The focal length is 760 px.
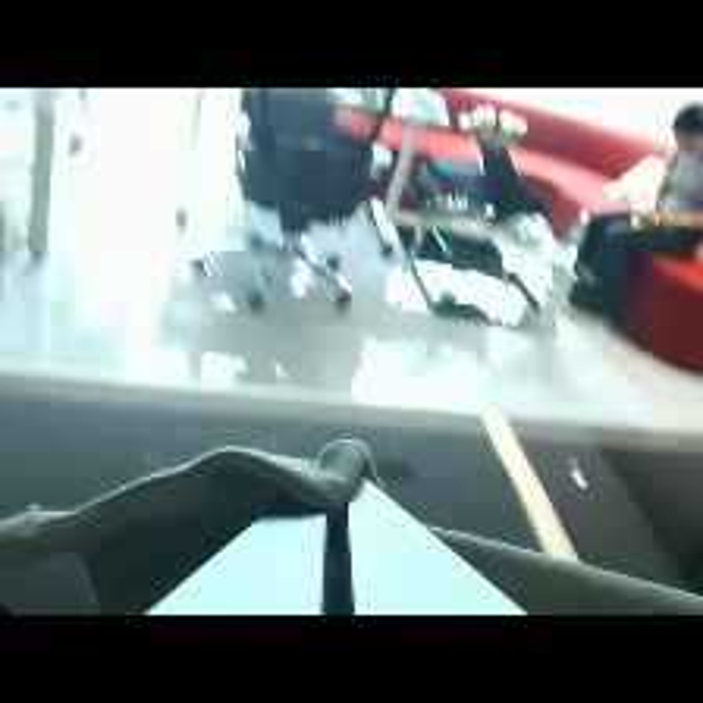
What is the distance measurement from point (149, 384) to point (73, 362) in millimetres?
119

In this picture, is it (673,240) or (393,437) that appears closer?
(393,437)

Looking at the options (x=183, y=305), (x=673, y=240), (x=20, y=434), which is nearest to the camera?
(x=20, y=434)

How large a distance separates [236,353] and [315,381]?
0.463 feet

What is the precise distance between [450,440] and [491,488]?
109 mm

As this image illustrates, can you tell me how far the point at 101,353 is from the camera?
3.858 ft

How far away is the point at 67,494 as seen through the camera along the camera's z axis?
2.945 ft

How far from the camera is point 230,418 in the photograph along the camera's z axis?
3.583 feet

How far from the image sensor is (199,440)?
40.64 inches

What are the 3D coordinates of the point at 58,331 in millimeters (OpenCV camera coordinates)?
(-431, -53, 1204)

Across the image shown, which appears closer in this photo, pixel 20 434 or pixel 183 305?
pixel 20 434

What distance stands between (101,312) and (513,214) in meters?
1.20

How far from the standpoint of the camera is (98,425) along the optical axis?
3.338 ft

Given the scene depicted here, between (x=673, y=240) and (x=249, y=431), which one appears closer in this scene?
(x=249, y=431)

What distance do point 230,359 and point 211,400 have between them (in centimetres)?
13.7

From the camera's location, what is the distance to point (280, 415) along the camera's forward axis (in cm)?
112.4

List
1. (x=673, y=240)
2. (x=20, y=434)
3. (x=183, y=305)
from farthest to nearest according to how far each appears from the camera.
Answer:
(x=673, y=240)
(x=183, y=305)
(x=20, y=434)

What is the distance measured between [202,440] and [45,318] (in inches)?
15.39

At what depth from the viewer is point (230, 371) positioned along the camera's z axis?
1.21 meters

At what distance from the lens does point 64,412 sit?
102.5 centimetres

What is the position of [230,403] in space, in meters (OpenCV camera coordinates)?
(-0.145, 0.058, 1.124)

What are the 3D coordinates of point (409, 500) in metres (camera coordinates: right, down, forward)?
(0.110, 0.184, 1.020)

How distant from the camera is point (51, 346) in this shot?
1162 millimetres
